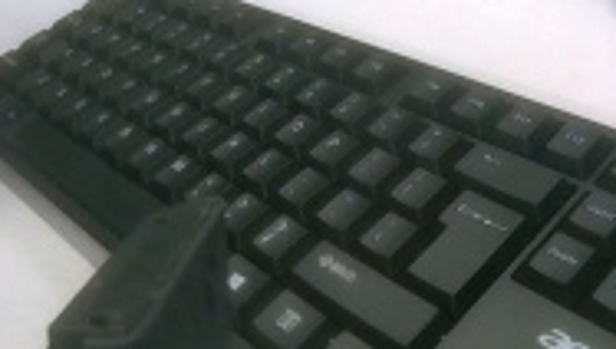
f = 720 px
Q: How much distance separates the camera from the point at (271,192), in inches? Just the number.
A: 9.4
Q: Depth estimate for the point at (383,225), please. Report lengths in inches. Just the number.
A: 8.3
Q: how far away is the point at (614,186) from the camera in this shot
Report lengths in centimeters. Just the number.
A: 20.0
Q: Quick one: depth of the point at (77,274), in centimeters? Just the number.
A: 26.2
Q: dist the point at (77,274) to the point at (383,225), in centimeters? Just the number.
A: 11.8
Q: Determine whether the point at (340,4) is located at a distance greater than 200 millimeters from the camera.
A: Yes.
